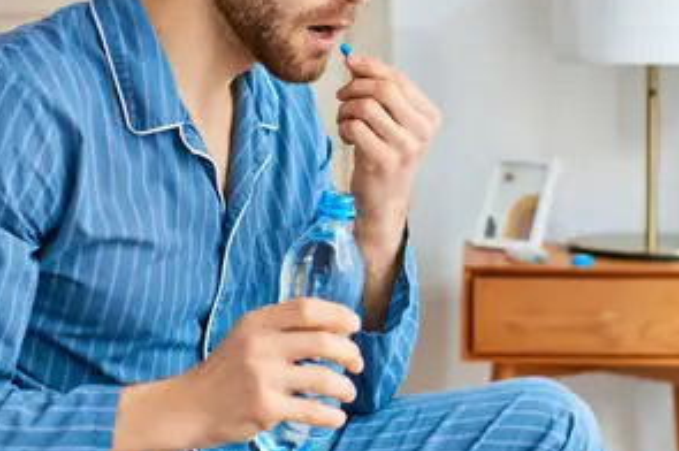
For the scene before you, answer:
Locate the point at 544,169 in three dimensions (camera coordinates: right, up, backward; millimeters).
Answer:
(374, 103, -3010)

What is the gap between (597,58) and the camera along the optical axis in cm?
277

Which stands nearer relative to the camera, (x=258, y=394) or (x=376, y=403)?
(x=258, y=394)

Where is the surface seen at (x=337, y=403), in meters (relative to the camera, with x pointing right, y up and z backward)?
(0.00, -0.17, -1.63)

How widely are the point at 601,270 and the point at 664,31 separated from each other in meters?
0.41

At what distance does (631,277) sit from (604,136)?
471 millimetres

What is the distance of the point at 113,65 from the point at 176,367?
0.28 meters

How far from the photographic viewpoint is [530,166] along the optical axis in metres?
3.03

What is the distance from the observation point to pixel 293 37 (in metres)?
1.51

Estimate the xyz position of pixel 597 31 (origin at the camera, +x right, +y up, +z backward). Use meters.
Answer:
(0.44, 0.33, -2.77)

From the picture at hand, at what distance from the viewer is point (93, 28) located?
150 cm

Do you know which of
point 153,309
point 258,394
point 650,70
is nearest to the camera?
point 258,394

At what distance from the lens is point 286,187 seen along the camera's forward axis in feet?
5.42

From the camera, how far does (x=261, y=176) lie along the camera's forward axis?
1.63m

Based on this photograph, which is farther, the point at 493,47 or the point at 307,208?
the point at 493,47

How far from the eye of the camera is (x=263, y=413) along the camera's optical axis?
1237mm

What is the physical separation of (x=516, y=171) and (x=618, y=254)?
302mm

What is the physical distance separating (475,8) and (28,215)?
192cm

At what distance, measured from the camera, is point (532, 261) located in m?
2.84

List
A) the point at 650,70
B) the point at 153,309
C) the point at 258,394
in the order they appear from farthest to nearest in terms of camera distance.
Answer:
the point at 650,70, the point at 153,309, the point at 258,394

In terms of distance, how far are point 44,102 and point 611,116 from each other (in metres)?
1.94

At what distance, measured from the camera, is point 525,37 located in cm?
315
